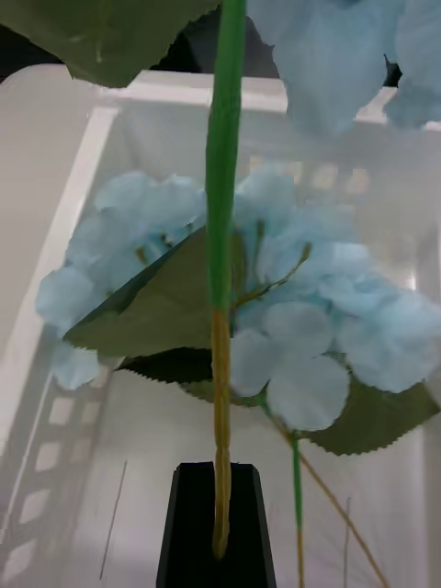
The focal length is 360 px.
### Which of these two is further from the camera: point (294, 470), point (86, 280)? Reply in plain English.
When point (294, 470) and point (86, 280) are compared by camera distance, the farther is point (294, 470).

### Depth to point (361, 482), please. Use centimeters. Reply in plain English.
The distance between the lens and point (361, 482) is 25.7 centimeters.

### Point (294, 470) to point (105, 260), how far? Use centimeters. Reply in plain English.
Measured point to point, point (294, 470) and point (105, 260) are 19.6 centimeters apart.

